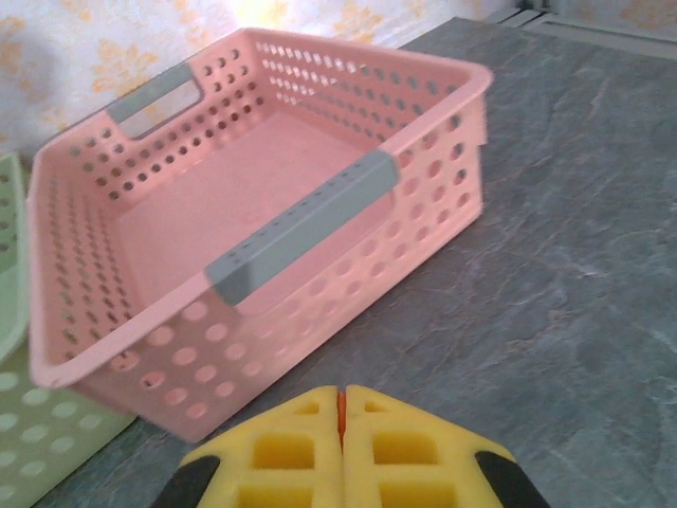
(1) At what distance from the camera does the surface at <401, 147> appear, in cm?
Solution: around 15.6 centimeters
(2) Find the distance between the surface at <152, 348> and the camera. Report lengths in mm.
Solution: around 147 millimeters
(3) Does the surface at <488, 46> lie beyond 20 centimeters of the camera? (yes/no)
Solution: yes
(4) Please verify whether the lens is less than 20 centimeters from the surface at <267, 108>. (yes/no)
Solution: no
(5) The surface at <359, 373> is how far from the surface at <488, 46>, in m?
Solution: around 0.328 meters
